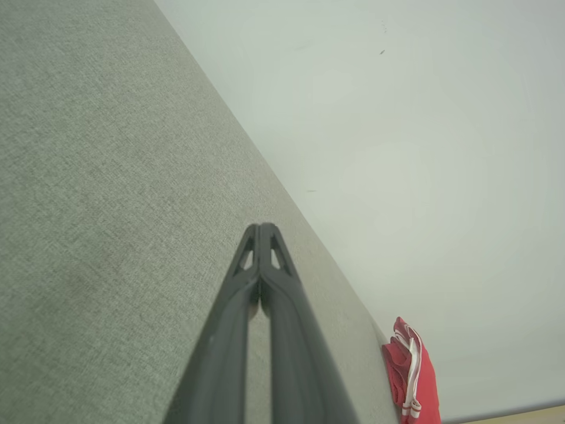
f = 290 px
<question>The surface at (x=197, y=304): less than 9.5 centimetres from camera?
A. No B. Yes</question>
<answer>A</answer>
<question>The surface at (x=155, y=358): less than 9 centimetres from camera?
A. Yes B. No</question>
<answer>B</answer>
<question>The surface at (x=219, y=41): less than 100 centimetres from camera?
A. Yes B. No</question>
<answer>A</answer>
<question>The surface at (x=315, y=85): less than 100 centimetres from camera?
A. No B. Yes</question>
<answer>B</answer>
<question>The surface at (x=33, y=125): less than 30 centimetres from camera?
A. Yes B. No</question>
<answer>A</answer>
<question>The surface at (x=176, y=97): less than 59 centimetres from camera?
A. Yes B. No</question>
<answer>A</answer>
